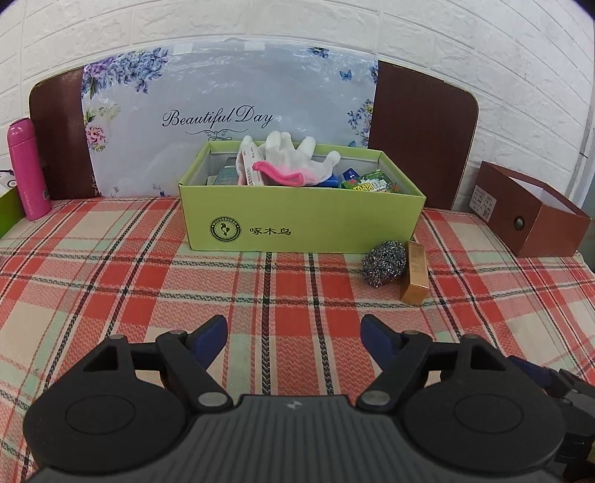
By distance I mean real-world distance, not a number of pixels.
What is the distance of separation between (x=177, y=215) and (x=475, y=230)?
1.609ft

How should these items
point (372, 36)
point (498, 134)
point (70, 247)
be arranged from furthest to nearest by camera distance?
point (498, 134) > point (372, 36) > point (70, 247)

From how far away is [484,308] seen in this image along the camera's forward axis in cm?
28.0

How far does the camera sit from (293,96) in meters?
0.358

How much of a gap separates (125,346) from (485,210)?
0.572 metres

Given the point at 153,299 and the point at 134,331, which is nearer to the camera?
the point at 134,331

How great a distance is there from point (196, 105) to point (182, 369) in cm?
39.2

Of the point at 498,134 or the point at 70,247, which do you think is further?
the point at 498,134

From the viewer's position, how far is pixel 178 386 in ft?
0.224

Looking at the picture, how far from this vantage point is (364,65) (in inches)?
13.03

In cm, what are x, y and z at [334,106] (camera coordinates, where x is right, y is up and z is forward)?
(6.1, 21.6, 36.8)

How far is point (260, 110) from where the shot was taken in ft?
1.203

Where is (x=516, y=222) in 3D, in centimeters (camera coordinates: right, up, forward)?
(38.3, 5.0, 35.8)

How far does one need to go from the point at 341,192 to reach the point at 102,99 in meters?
0.401

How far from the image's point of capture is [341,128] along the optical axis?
0.389 m

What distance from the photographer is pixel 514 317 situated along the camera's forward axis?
0.266 metres

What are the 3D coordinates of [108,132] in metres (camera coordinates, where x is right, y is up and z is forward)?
(-0.305, 0.197, 0.350)

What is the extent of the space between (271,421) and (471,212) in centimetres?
58.2

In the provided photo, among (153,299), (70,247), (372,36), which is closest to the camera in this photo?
(153,299)

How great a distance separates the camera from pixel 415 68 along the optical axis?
348mm

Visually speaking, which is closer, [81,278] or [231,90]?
[81,278]

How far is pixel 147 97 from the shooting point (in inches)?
13.02

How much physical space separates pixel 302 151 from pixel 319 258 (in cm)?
15.9
